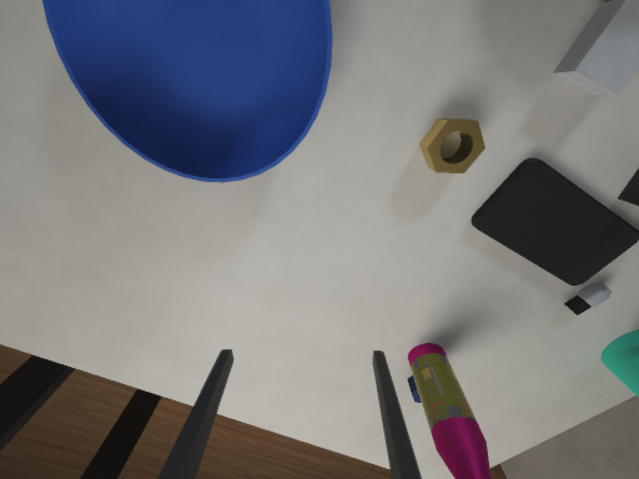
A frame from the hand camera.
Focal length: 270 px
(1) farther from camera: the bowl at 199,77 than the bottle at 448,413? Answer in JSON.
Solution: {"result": false}
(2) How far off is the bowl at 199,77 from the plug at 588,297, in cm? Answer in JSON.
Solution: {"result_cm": 42.3}
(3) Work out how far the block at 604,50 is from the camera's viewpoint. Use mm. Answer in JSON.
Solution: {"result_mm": 174}
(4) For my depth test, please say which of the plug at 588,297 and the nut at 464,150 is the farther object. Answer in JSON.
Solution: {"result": "plug"}
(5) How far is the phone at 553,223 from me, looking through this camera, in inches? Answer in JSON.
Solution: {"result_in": 9.7}
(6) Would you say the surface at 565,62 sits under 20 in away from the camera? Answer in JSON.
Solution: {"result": true}
